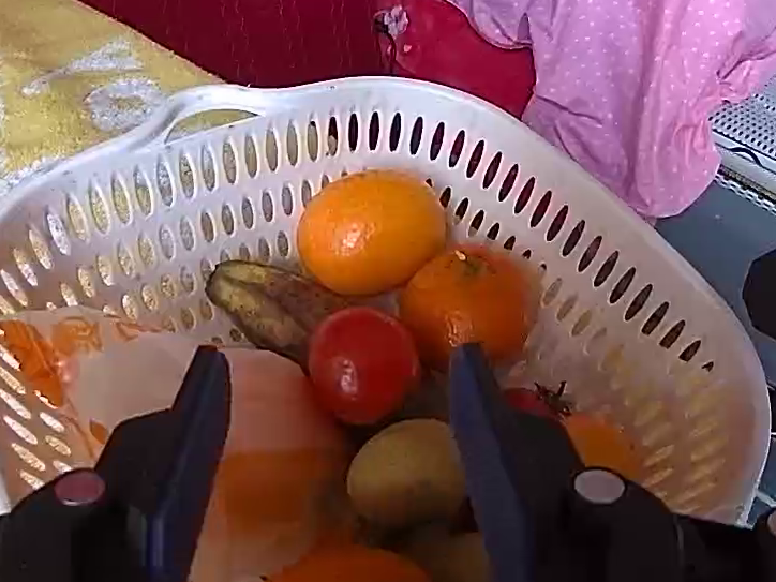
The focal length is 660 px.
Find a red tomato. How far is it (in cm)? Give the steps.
Position in the image: (362, 366)
Edges: (363, 306), (363, 426)
Apparent size = 426 − 306 = 120 px
True size ≈ 2.9 cm
Distance = focal length × true size / apparent size = 660 × 2.9 / 120 = 15.9 cm
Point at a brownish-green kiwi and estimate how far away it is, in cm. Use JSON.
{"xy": [407, 473], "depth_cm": 13.5}
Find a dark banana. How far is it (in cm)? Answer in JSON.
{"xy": [260, 307], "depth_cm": 18.7}
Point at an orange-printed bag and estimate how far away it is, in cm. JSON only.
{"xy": [153, 376], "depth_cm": 13.7}
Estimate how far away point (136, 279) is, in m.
0.19
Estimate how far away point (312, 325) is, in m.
0.18
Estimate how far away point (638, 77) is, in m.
0.89
